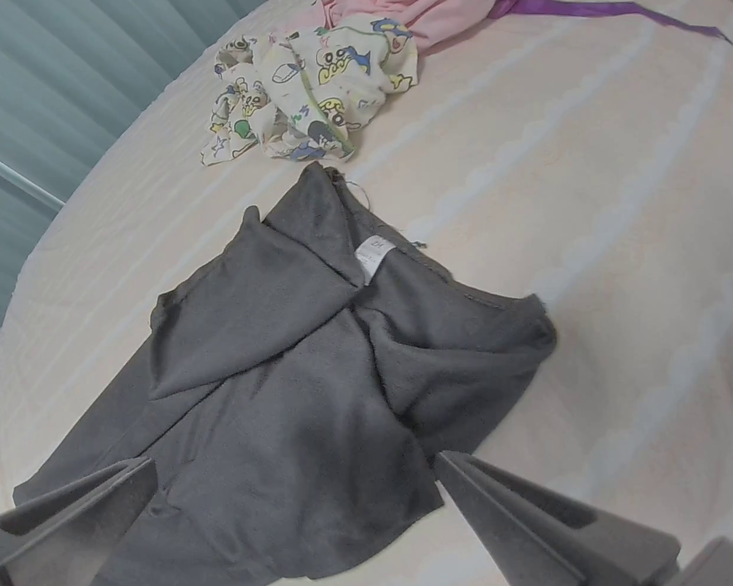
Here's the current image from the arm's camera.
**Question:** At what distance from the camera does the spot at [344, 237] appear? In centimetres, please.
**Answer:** 19.2cm

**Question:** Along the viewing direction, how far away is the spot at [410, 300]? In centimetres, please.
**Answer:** 16.8cm

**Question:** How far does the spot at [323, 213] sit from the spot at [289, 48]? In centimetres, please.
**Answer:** 22.0cm

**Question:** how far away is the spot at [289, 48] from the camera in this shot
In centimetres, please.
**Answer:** 26.9cm

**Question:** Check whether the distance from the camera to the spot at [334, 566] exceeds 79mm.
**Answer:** yes

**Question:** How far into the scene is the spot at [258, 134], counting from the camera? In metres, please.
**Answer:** 0.268m

